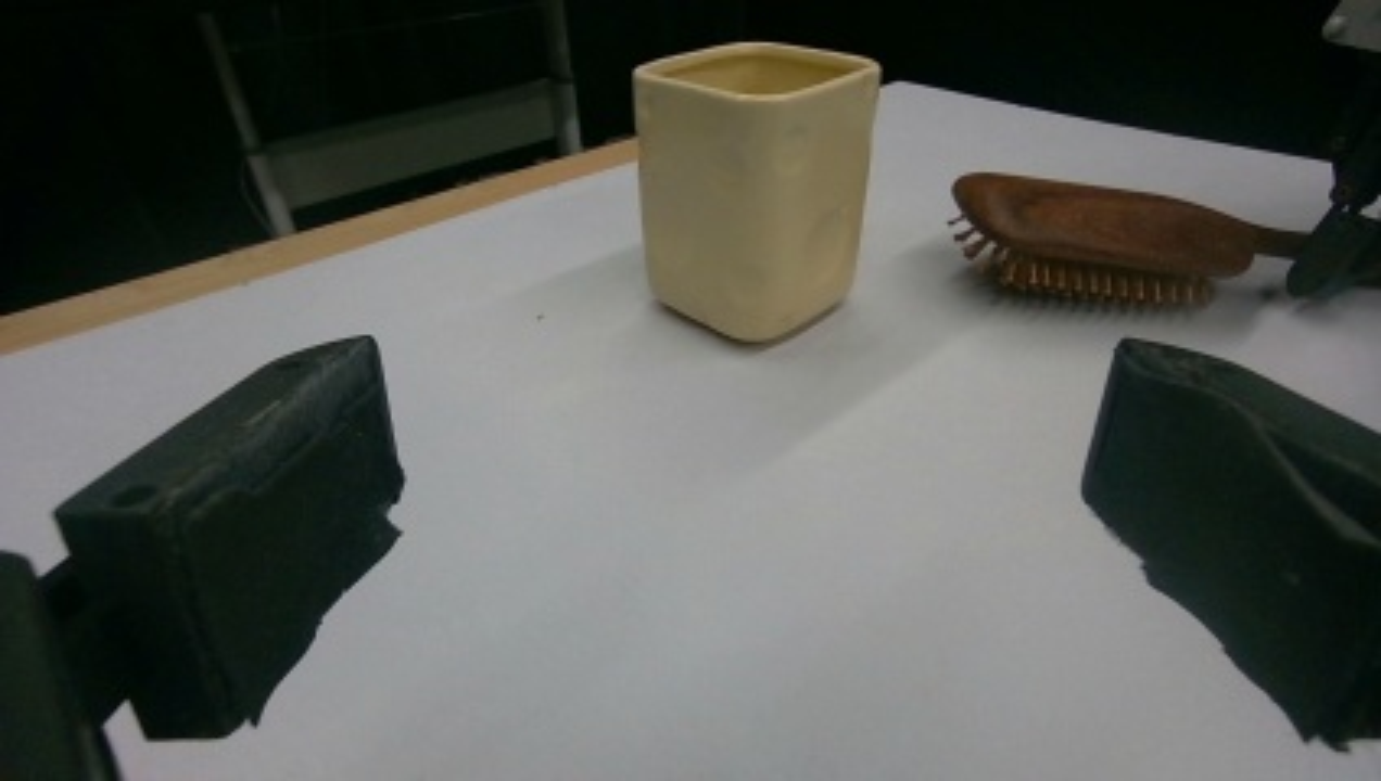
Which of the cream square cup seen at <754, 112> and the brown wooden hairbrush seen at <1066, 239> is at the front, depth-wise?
The cream square cup is nearer.
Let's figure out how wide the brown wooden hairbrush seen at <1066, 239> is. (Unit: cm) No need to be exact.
5cm wide.
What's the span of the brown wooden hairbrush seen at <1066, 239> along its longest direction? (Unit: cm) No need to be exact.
About 15cm.
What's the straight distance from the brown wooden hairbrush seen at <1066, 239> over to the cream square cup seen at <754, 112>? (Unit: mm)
approx 173mm
